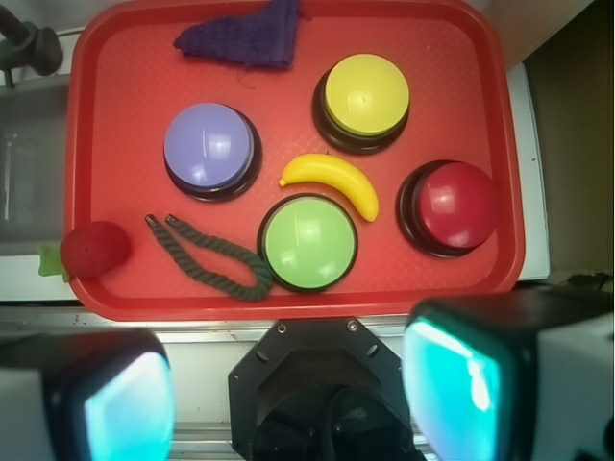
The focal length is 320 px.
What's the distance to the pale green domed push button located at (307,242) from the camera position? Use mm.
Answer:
251 mm
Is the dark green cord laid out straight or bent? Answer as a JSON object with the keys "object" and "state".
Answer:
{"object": "dark green cord", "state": "bent"}
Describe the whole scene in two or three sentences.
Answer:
A red tray seen from above holds four domed push buttons in different colours, along with a yellow toy banana, a dark green cord, a purple cloth and a red toy-like fruit or vegetable. A grey sink and tap are partly visible at the left. Parts of the gripper, with glowing cyan areas, show at the bottom of the view.
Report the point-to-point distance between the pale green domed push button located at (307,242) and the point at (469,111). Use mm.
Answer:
208 mm
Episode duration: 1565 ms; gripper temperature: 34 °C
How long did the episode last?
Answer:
The episode lasted 1565 ms.
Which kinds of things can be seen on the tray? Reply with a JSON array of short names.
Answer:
["push buttons", "toy banana", "cord", "cloth", "red round object with a green tip"]
